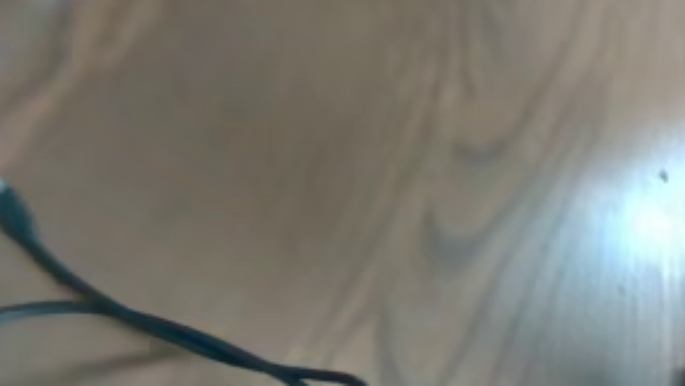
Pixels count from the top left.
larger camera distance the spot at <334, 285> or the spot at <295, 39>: the spot at <295, 39>
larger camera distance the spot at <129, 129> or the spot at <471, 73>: the spot at <471, 73>
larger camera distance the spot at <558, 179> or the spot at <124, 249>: the spot at <558, 179>
